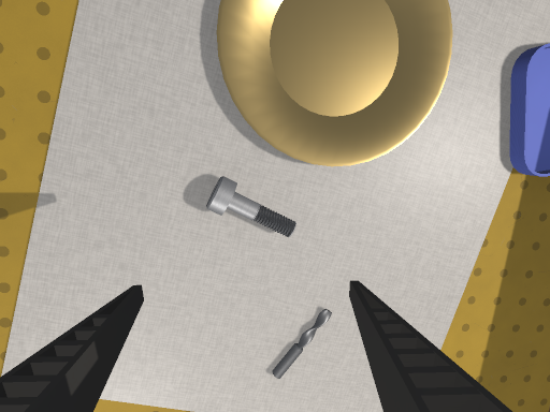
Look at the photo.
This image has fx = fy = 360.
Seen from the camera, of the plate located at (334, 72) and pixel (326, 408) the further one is pixel (326, 408).
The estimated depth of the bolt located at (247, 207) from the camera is 292 millimetres.
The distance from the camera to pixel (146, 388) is 332 millimetres.
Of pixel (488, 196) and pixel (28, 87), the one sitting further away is pixel (488, 196).
